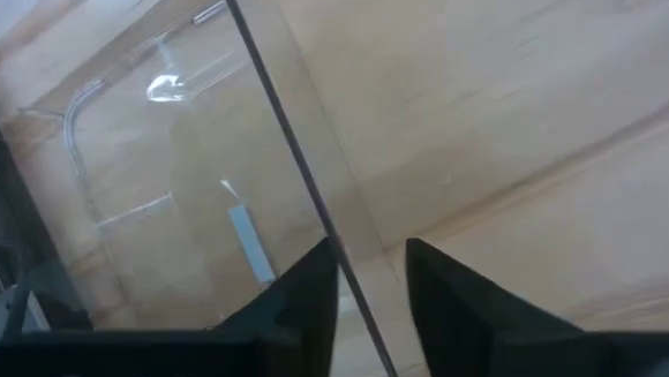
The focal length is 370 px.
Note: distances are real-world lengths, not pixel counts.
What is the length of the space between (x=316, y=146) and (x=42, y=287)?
0.193 meters

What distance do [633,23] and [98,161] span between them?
0.972 ft

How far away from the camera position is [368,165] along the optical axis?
0.201m

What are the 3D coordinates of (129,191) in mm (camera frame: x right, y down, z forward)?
(-124, 2, 227)

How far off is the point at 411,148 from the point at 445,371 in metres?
0.134

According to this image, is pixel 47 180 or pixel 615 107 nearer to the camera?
pixel 615 107

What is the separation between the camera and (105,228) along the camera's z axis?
233 mm

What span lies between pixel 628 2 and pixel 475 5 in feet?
0.224

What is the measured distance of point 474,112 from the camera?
188mm

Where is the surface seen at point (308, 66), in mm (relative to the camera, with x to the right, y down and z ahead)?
(-14, -66, 201)

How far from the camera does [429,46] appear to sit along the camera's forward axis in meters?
0.189

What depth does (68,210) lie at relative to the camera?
23.5 cm

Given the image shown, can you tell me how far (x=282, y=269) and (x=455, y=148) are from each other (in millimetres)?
117

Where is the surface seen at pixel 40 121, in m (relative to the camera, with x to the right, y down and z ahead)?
(-0.182, -0.042, 0.232)

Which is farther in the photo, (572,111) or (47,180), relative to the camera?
(47,180)

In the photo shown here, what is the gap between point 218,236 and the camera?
0.220 m

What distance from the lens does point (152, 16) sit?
0.212 m

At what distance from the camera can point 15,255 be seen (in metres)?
0.230

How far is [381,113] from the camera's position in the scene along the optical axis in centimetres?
19.7

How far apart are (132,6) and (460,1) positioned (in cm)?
18.2
